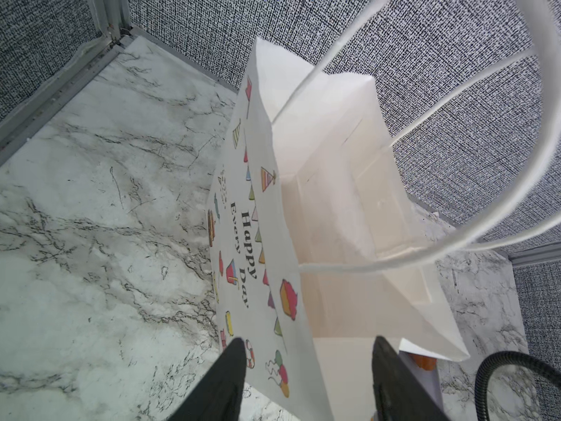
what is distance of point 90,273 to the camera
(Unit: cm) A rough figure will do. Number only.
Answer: 31
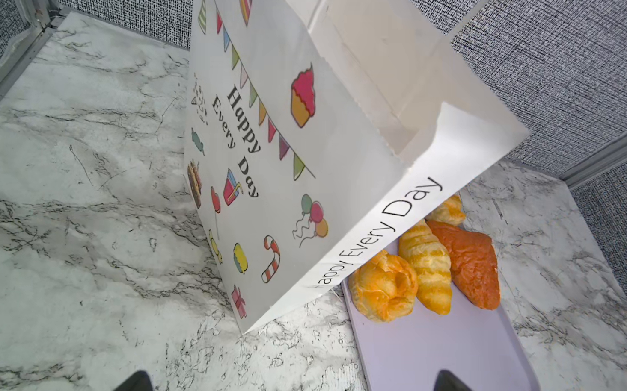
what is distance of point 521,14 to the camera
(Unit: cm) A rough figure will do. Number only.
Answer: 54
